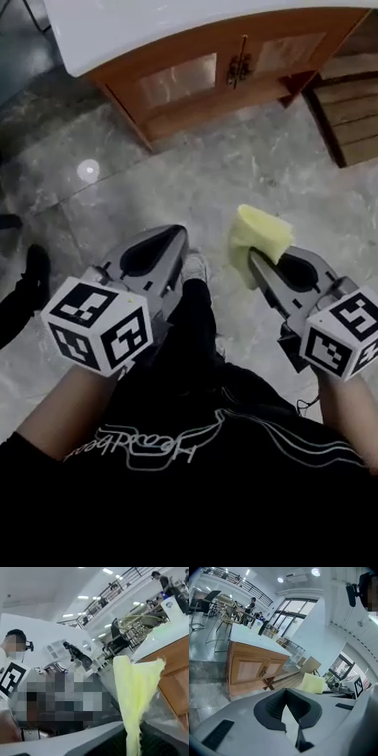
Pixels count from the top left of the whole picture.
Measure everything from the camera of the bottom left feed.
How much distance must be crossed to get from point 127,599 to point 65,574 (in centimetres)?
308.2

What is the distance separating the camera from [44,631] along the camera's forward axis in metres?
4.33

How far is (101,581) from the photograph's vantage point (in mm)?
5528

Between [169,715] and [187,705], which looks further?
[169,715]

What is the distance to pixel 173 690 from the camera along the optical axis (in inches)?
15.76

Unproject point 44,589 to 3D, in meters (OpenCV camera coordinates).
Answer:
(-2.253, -2.920, 4.556)

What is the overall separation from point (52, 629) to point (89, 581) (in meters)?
3.07

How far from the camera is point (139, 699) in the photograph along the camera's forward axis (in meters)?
0.08

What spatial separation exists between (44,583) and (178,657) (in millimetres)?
5577

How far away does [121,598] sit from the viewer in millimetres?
5426

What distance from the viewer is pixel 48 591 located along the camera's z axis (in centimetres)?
472.2

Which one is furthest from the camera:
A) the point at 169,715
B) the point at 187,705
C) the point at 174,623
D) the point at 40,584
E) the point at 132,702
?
the point at 40,584

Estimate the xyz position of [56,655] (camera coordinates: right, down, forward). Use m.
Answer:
(-1.283, -0.191, 4.084)

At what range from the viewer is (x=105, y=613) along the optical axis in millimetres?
6118

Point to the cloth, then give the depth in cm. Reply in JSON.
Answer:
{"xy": [135, 718], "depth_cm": 7.8}

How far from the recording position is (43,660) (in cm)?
386.3

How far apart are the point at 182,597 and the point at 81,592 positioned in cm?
628.2

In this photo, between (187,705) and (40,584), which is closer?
(187,705)
